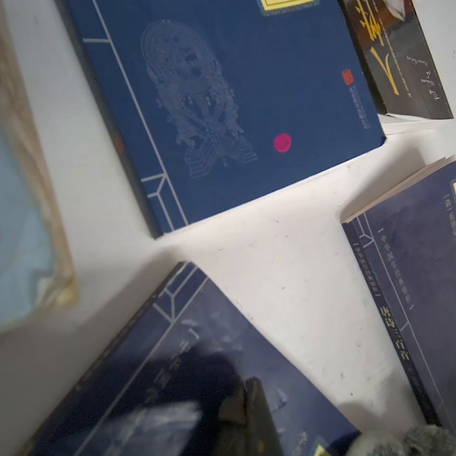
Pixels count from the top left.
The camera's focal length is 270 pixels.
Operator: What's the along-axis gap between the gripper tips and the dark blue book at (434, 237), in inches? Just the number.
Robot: 3.7
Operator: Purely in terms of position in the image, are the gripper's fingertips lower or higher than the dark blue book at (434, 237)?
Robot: lower
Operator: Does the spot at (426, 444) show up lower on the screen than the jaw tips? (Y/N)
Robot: Y
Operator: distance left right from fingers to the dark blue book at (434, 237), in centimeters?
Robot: 12.4 right
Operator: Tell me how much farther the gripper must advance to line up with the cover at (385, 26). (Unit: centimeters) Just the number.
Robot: 18.4
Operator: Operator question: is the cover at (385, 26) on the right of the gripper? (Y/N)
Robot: Y
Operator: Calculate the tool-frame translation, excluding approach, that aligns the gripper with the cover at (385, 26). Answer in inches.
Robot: 4.2 right, then 5.1 up
